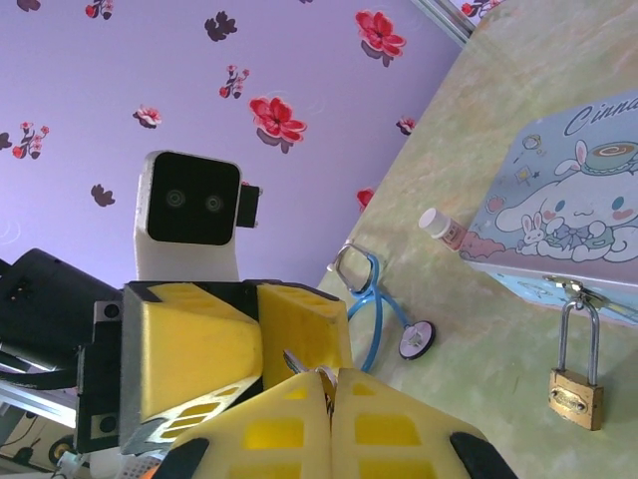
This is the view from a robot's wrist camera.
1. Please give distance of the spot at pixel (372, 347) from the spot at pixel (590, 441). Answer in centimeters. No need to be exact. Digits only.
25
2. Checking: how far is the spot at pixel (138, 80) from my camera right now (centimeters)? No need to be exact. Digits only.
68
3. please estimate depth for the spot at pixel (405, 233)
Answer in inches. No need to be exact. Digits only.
22
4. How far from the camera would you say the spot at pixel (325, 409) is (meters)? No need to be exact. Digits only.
0.07
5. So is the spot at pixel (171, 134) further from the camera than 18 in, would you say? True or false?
true
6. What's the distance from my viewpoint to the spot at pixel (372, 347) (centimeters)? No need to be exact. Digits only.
45
